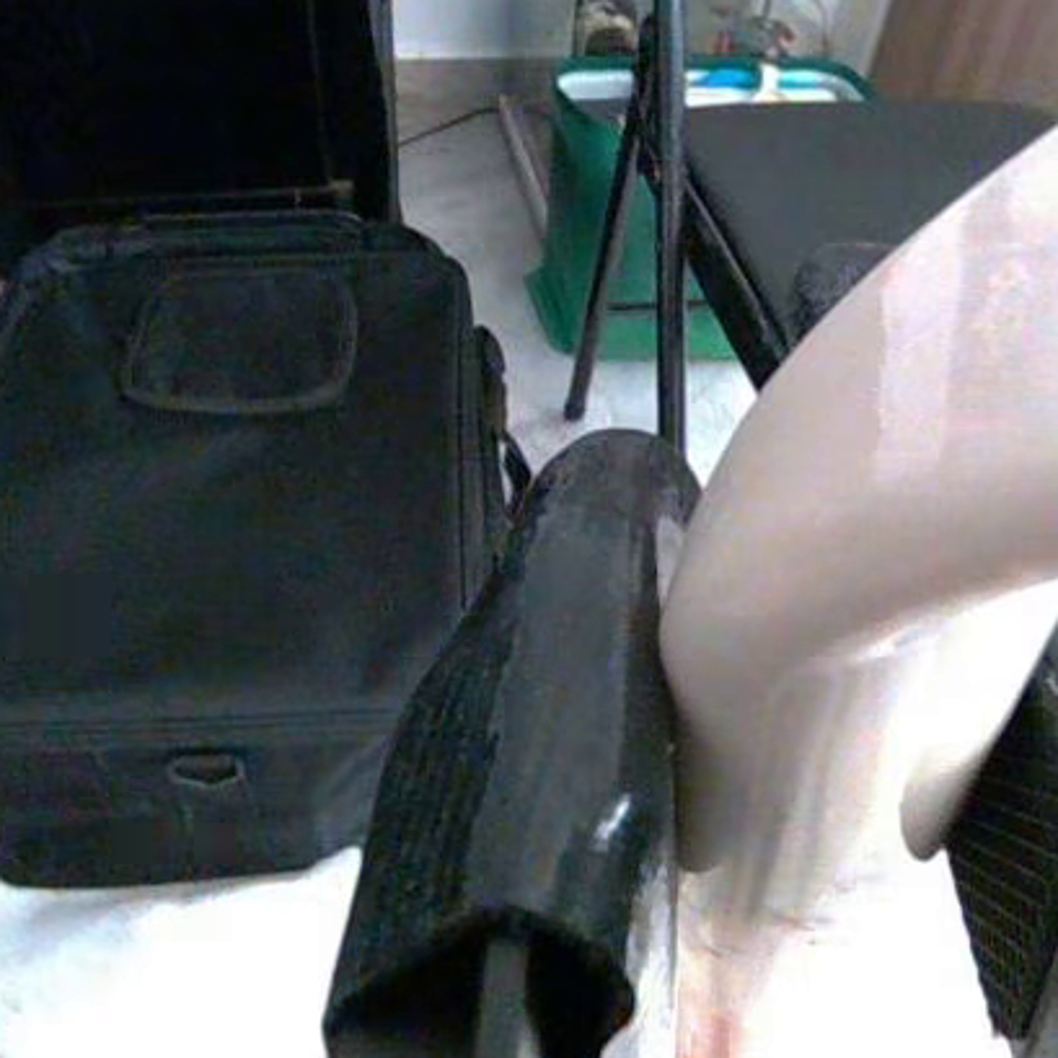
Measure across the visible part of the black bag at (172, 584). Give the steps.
True size ≈ 56.8 cm
Edge pixels: (29, 880), (351, 217)
Apparent size = √((351 - 29)² + (880 - 217)²) = 737 px
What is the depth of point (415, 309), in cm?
86.6
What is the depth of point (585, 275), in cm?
107.7
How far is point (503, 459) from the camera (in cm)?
88.2
